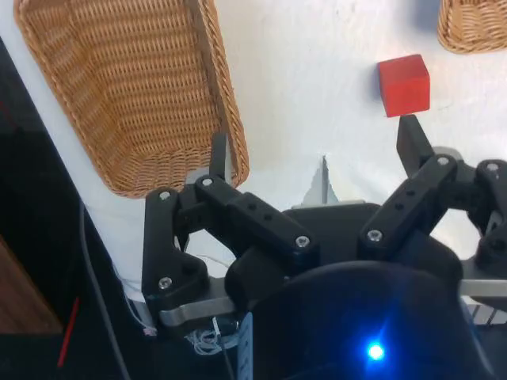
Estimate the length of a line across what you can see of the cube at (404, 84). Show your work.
Actual size: about 5.4 cm
Opposite edges: (380, 90), (429, 80)
Size in the image = sqrt((429 - 380)^2 + (90 - 80)^2) = 50 px
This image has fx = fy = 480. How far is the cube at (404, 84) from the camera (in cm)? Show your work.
Distance = focal length * actual size / size in the image = 480 * 5.4 / 50 = 51.8 cm
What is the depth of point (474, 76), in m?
0.60
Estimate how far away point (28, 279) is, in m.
1.04
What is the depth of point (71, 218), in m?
1.30
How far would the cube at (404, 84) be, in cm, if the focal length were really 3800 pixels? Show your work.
Distance = focal length * actual size / size in the image = 3800 * 5.4 / 50 = 410.4 cm
